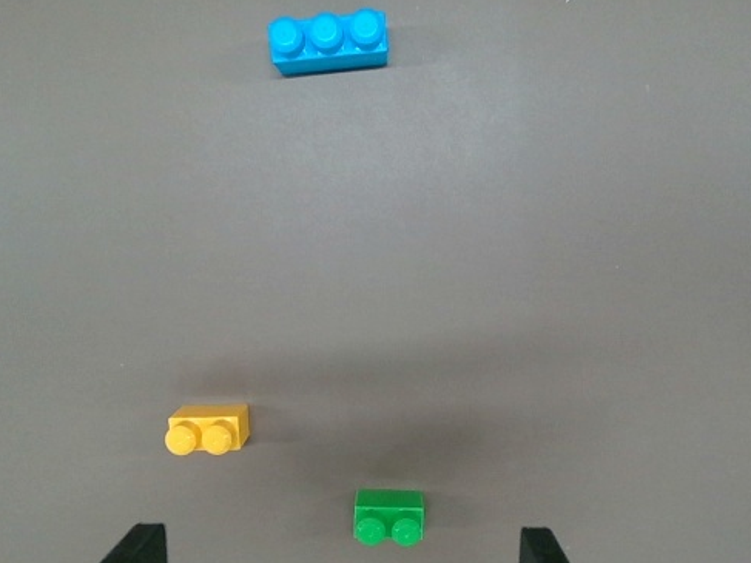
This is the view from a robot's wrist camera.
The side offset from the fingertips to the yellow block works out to 0.141 meters left.
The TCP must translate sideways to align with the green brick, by 0.014 meters right.
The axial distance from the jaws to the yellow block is 0.345 meters.
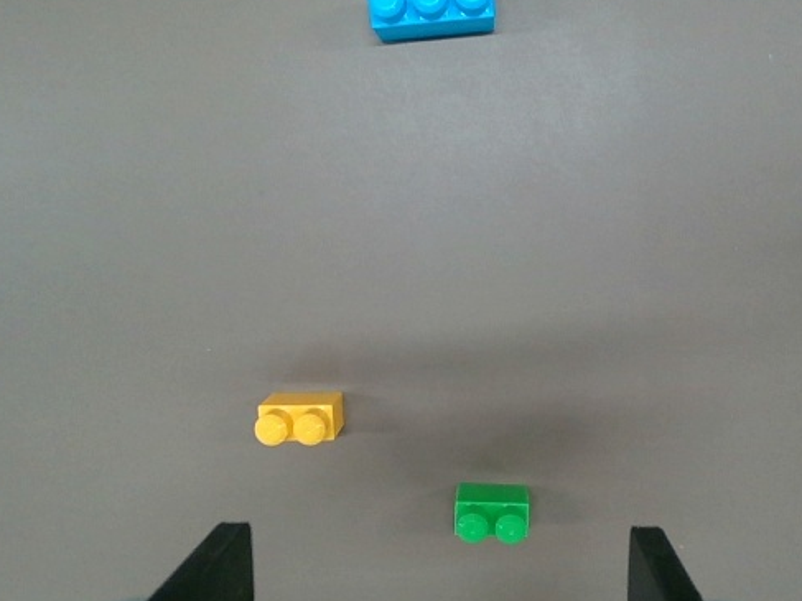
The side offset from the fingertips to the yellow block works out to 0.138 meters left.
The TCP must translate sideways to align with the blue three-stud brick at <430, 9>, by 0.030 meters left.
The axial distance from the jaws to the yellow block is 0.347 meters.
